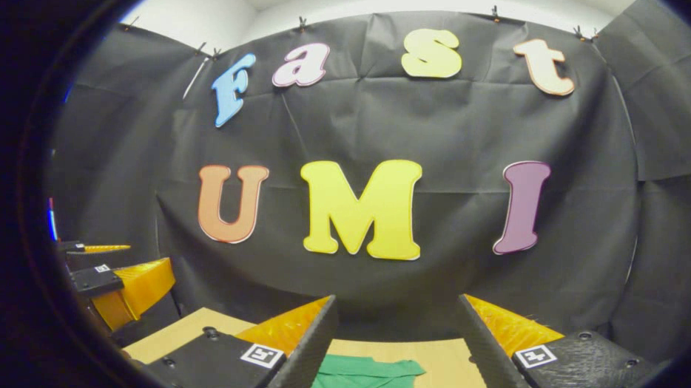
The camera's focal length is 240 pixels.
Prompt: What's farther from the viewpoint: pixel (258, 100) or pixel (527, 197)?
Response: pixel (258, 100)

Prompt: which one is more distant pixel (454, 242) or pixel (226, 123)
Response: pixel (226, 123)

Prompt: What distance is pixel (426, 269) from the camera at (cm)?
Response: 60.1

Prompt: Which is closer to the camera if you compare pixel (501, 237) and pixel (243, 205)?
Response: pixel (501, 237)

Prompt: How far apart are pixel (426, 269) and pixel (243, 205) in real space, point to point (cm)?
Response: 62.5

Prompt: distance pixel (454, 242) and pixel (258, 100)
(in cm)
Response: 89.4

